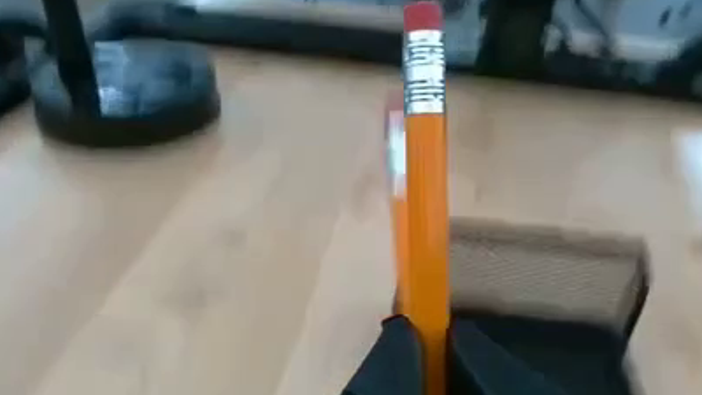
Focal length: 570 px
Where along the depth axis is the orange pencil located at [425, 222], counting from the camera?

around 0.102 metres

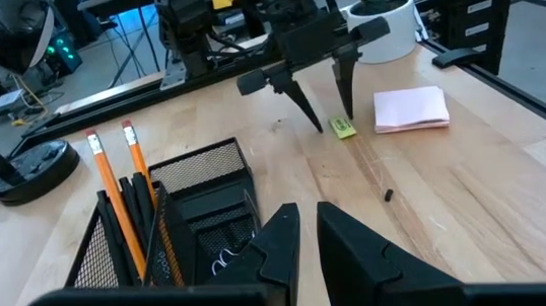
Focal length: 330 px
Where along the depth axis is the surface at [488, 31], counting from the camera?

around 0.640 metres

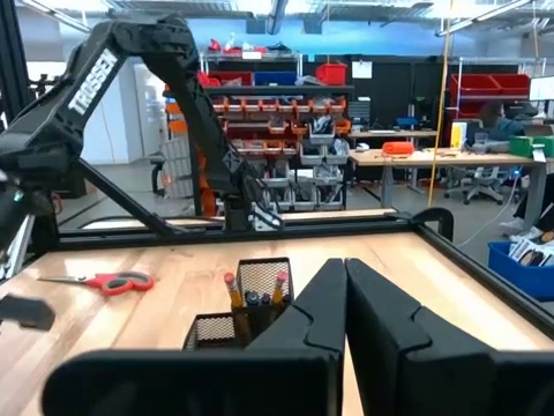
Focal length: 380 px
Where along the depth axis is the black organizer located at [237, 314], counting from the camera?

around 0.309 metres

